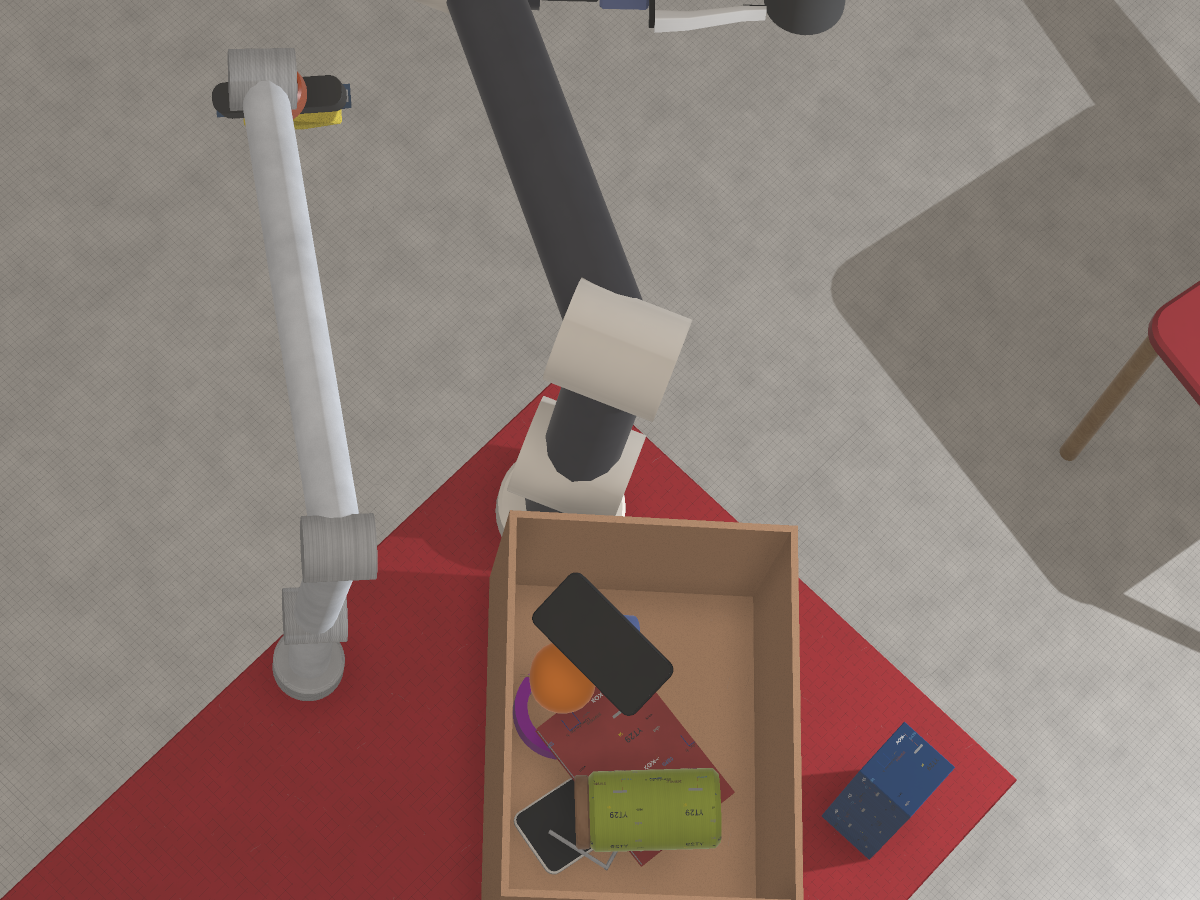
What depth does the camera see the hex key seen at (584, 853) at?
A. 1.06 meters
B. 3.04 meters
C. 1.79 meters
D. 0.62 meters
B.
What depth does the camera see the jar seen at (648, 810) at?
A. 2.95 meters
B. 0.96 meters
C. 1.69 meters
A.
What depth does the camera see the phone seen at (602, 644) at?
A. 2.97 meters
B. 1.99 meters
C. 4.42 meters
D. 6.58 meters
A.
What depth does the camera see the point at (169, 647) at?
A. 15.83 meters
B. 3.97 meters
C. 7.92 meters
B.
What depth does the camera see the box seen at (887, 790) at?
A. 2.92 meters
B. 5.10 meters
A.
What depth does the camera see the point at (590, 757) at?
A. 3.04 meters
B. 5.45 meters
C. 17.50 meters
D. 9.77 meters
A.
Not the pixel distance, the real one: how far is the point at (630, 367) from the jar seen at (648, 810)?
A. 0.83 meters
B. 1.44 meters
C. 0.28 meters
D. 0.48 meters
D.
Could you work out the distance between the phone seen at (602, 644) and the point at (390, 506)?
A. 0.77 meters
B. 0.52 meters
C. 1.16 meters
D. 0.35 meters
C.
